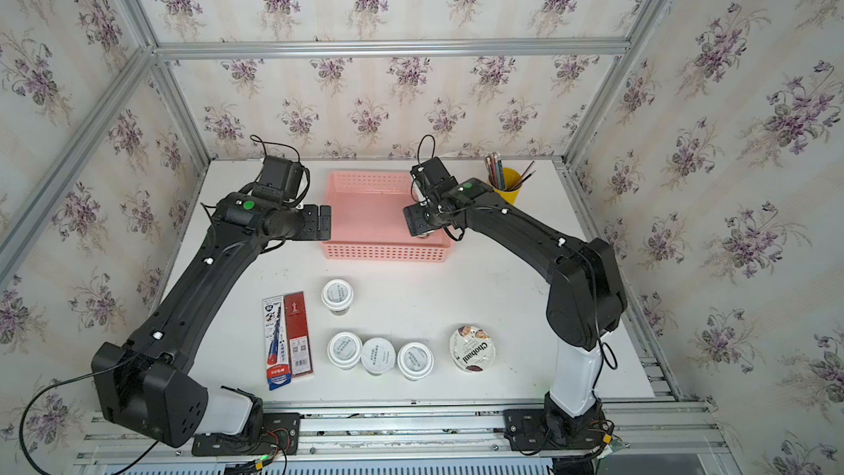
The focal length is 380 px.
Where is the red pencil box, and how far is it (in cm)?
(299, 347), 84.3 cm
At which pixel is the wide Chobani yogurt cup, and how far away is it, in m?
(472, 348), 0.808 m
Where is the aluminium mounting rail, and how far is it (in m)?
(409, 435), 0.760 m
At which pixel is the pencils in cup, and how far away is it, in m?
(494, 163), 0.998 m
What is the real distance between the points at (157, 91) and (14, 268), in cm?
58.5
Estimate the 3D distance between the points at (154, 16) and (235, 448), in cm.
94.1
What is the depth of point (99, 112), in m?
0.77
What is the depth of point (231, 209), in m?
0.53
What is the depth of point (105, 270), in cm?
81.6
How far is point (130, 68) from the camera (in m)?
0.87
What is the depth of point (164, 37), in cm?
94.3
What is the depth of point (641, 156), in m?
0.98
